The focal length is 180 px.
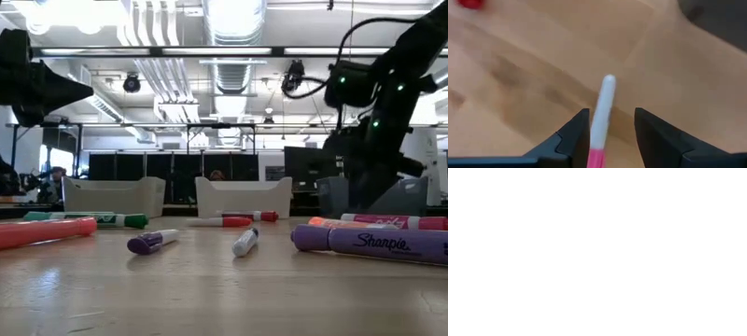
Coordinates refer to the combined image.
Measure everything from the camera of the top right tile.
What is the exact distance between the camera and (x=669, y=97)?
0.432ft

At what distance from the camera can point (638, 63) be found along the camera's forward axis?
13.4cm

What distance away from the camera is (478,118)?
0.145m

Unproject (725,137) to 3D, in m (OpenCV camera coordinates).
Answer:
(0.089, 0.038, 0.127)

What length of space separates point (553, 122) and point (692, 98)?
0.103 meters

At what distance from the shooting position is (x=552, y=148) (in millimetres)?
62

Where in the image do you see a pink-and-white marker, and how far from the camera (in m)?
[602, 116], 0.131 m

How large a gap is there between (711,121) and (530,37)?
0.146 metres

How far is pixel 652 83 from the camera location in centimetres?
13.3

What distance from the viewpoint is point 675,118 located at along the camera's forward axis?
0.131 m

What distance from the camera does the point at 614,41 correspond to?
0.448 feet

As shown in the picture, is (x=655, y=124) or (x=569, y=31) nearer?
(x=655, y=124)

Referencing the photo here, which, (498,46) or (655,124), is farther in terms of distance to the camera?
(498,46)

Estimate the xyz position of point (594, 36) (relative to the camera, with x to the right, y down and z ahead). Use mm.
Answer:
(-2, -35, 138)

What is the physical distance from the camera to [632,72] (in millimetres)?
135

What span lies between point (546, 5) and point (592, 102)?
82 millimetres

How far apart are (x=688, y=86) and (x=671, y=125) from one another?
0.061 m
